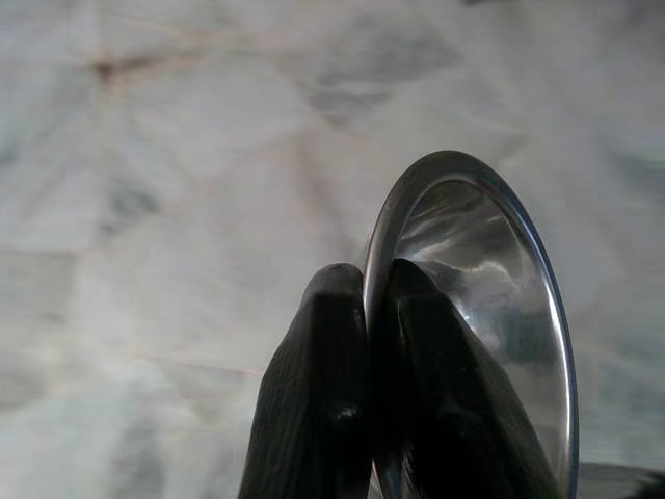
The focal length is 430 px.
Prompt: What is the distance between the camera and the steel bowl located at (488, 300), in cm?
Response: The steel bowl located at (488, 300) sits about 15.8 centimetres away.

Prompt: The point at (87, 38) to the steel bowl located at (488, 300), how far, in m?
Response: That's roughly 0.940 metres.

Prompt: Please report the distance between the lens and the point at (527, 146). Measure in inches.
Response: It's roughly 31.1 inches from the lens.

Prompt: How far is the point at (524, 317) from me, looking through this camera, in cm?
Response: Depth: 16.1 centimetres.

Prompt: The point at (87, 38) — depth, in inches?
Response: The depth is 31.7 inches.

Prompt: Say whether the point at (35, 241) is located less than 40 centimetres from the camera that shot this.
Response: Nope

